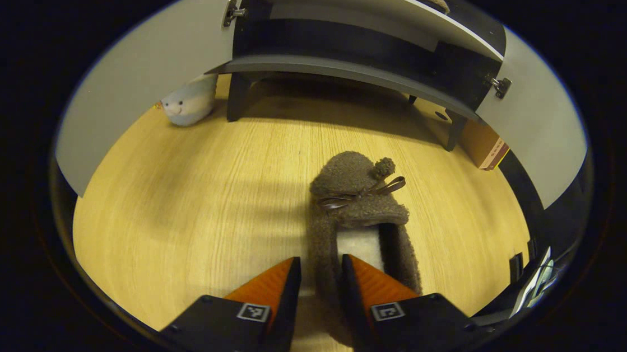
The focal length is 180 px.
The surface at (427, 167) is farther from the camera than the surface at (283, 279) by 0.20 m.
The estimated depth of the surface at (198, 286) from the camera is 0.12 m.
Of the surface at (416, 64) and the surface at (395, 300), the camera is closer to the surface at (395, 300).
